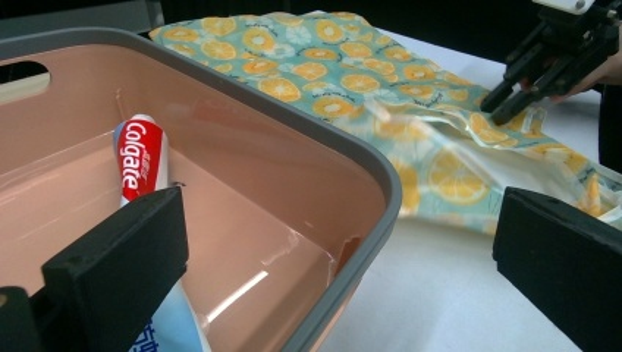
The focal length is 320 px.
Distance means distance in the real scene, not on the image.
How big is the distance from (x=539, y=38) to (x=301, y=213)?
1.086 ft

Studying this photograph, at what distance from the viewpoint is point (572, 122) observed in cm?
38.1

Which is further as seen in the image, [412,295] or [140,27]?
[140,27]

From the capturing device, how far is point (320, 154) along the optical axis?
17.4 cm

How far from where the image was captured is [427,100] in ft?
1.25

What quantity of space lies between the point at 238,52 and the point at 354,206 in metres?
0.33

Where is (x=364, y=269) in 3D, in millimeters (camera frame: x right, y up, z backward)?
(20, -34, -118)

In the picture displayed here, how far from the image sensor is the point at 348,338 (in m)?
0.17

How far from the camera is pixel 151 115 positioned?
0.874ft

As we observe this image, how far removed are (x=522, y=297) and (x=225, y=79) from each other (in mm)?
234

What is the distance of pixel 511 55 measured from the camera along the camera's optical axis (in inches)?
14.42

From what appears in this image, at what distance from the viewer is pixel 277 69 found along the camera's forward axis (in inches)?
15.63

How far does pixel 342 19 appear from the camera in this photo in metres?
0.49

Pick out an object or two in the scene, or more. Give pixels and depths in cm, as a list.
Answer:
- bag (330, 72): 39.9 cm
- tube (140, 157): 18.5 cm

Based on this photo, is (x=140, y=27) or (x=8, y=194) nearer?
(x=8, y=194)

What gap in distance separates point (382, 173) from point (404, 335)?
0.10 meters

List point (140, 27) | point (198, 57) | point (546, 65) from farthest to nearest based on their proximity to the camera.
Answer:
point (140, 27), point (198, 57), point (546, 65)

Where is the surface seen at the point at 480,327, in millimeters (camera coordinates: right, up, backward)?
(100, -89, -186)
